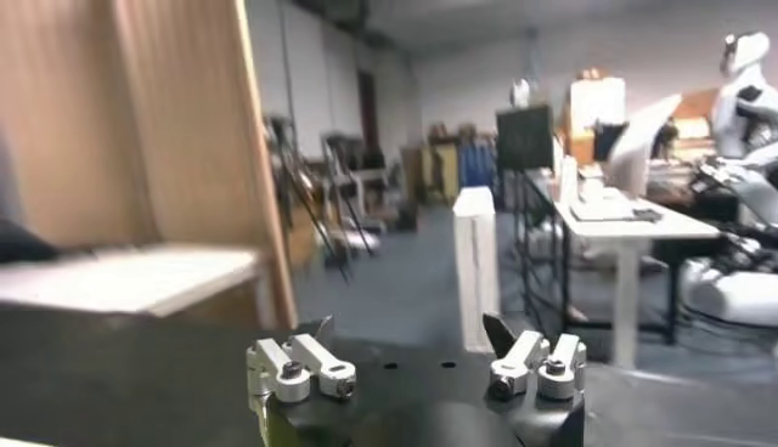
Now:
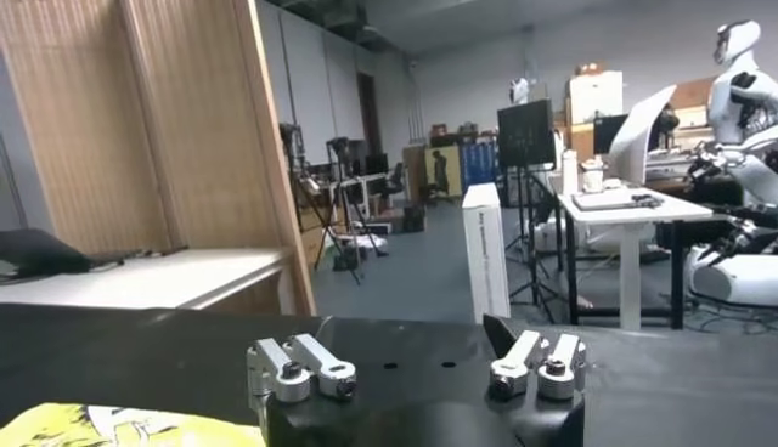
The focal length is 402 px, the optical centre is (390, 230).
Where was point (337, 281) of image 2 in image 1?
[327, 279]
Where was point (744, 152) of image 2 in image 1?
[746, 168]
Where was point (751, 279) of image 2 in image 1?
[750, 298]
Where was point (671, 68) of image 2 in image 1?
[675, 76]
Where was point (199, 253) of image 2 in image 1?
[176, 249]
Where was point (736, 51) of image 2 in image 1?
[743, 63]
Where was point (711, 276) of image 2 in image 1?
[709, 293]
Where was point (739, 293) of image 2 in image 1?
[737, 312]
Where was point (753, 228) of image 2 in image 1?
[755, 248]
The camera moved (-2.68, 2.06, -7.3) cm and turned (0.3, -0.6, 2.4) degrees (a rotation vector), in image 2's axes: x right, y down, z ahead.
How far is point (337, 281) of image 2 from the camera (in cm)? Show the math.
Match in image 1: (327, 279)
Lens distortion: small
Without the rotation = (327, 279) rotated by (-0.3, 0.6, -2.4) degrees = (333, 284)
Parallax in x = 333 - 337 = -4 px, too small to triangulate
Depth by eye ≈ 363.1 cm
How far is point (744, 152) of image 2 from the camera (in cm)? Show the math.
Match in image 1: (746, 168)
Lens distortion: small
Without the rotation = (746, 168) rotated by (-0.3, 0.6, -2.4) degrees = (750, 155)
Parallax in x = 750 - 744 = 6 px, too small to triangulate
Depth by eye ≈ 201.9 cm
